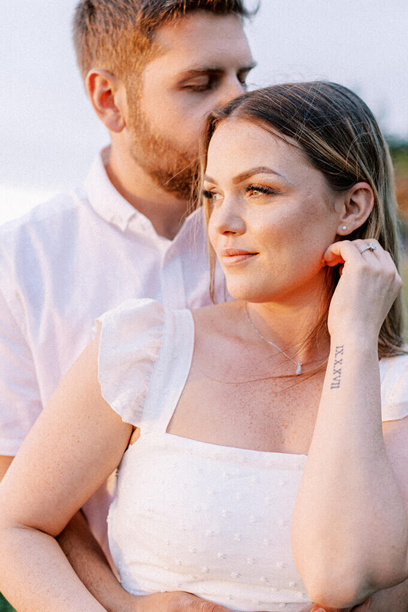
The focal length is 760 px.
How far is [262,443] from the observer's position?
5.37 feet

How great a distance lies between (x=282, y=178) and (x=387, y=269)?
0.32 metres

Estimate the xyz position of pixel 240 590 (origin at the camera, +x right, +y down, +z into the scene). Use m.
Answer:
(0.08, 0.59, 1.58)

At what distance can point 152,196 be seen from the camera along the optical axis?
2341mm

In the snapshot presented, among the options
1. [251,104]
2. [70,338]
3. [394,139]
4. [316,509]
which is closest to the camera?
[316,509]

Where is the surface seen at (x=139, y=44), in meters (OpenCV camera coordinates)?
(-0.20, -0.81, 2.34)

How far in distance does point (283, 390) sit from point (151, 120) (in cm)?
100

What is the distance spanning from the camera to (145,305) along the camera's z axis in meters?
1.76

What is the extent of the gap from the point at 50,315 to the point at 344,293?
86 centimetres

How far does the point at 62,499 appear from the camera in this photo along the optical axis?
1673mm

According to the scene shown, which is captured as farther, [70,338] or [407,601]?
[70,338]

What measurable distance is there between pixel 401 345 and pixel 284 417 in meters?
0.45

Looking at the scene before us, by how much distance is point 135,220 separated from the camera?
2.23 metres

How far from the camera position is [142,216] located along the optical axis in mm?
2226

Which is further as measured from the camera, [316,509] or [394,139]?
[394,139]

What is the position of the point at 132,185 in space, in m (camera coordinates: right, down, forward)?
(-0.22, -0.37, 2.36)

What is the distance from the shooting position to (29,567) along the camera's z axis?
1662 mm

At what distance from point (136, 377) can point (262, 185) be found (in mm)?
506

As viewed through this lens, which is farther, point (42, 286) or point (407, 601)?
point (42, 286)

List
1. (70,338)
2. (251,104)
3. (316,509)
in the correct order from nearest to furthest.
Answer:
(316,509) < (251,104) < (70,338)

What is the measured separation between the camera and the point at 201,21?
2277mm

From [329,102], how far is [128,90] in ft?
2.71

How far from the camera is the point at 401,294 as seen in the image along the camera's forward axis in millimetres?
2048
